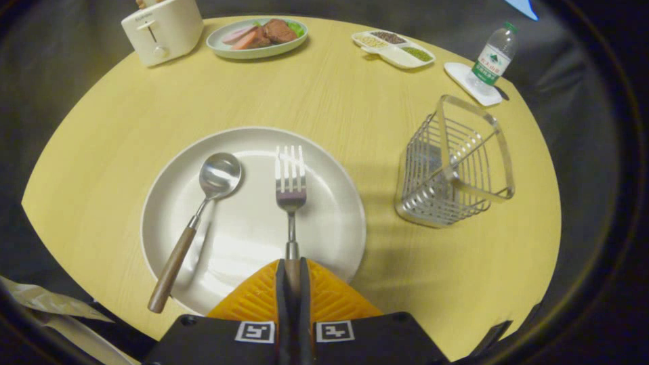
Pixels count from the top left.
<question>Depth of pixel 294,195 from the viewer? Give it in centimeters.</question>
<answer>That's 17.2cm.</answer>
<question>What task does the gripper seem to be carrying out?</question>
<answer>Picking up or placing cutlery</answer>
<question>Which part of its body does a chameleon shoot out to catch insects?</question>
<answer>A chameleon catches insects with its long, sticky tongue.</answer>
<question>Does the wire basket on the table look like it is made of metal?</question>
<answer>Yes, it does</answer>
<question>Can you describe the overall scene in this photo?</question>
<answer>A gripper with orange fingers reaches over a light wooden table set with tableware. A large pale plate with a spoon and a fork over it sits in front, with a metal wire basket to its right. Towards the back are a white toaster, a dish of food, a small divided dish and a bottle with a green and white label.</answer>
